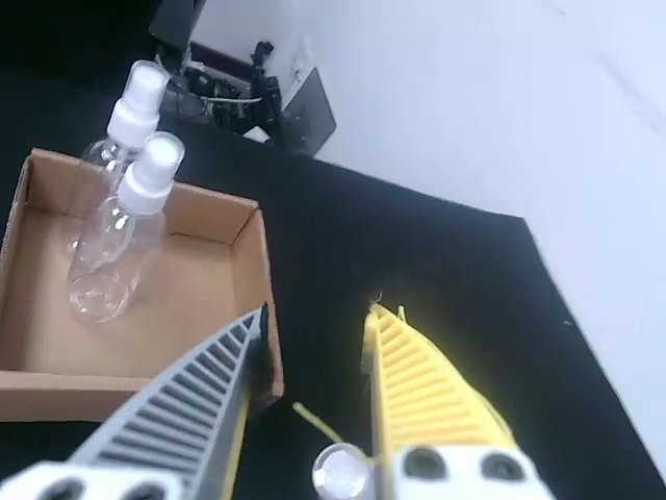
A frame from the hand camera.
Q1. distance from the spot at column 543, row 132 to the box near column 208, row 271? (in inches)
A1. Around 24.2 inches.

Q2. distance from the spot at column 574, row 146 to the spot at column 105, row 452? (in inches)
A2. Around 30.7 inches.

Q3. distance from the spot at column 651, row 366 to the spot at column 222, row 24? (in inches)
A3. Around 55.2 inches.

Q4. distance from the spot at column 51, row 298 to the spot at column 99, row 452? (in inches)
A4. Around 10.2 inches.

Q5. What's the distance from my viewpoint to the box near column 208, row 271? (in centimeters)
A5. Around 37.3 centimeters.

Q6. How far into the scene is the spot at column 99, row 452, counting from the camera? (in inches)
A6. Around 3.0 inches.

